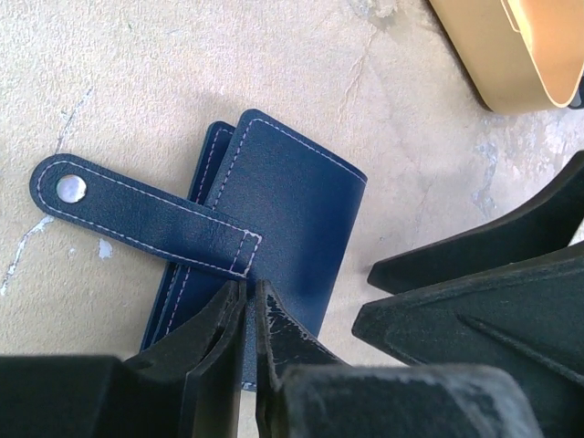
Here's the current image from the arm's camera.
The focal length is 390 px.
Point column 551, row 259 and point column 12, row 72: distance?
A. 182 centimetres
B. 39 centimetres
C. 84 centimetres
D. 18 centimetres
D. 18 centimetres
If you measured straight from point column 148, row 354 to point column 364, row 321 with a ruler, what would you get?
A. 9 centimetres
B. 4 centimetres
A. 9 centimetres
Point column 208, row 111 is how far from point column 130, row 37? Round it.
4 centimetres
From where the camera stands, is point column 208, row 111 or point column 12, row 72 closer?
A. point column 208, row 111
B. point column 12, row 72
B. point column 12, row 72
Would you say point column 148, row 354 sits under 3 centimetres away from the camera?
A. Yes
B. No
B. No
If I'm looking through this camera, how far away is point column 130, row 37?
A. 4 centimetres
B. 14 centimetres
C. 6 centimetres
D. 9 centimetres
B. 14 centimetres
I'd like the distance from the camera to point column 364, row 321.
A. 28 centimetres
B. 14 centimetres
C. 54 centimetres
B. 14 centimetres
how about point column 551, row 259, is it farther than 20 centimetres from the camera
A. No
B. Yes
A. No
